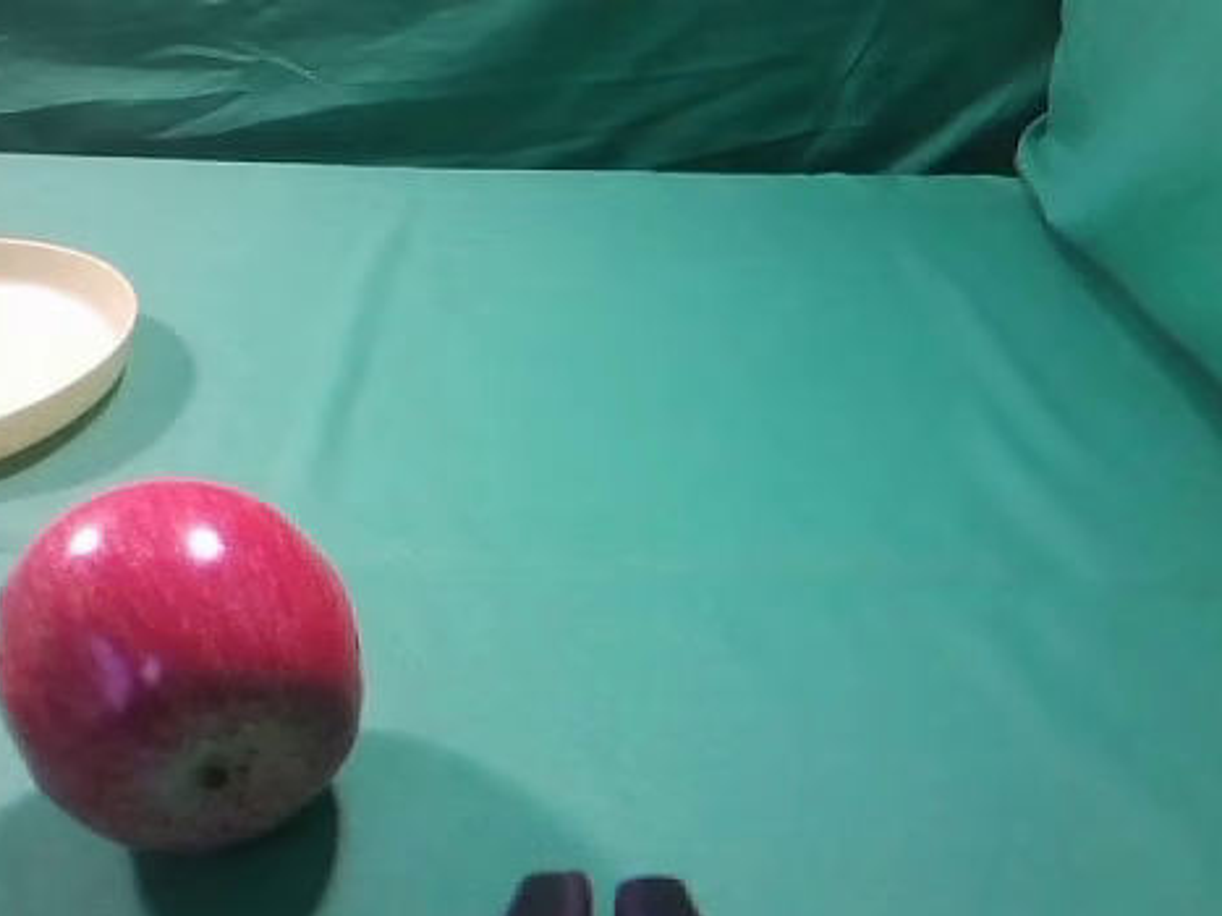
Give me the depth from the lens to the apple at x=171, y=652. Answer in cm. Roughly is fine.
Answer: Around 26 centimeters
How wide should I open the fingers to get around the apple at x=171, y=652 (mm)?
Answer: Around 74 millimeters
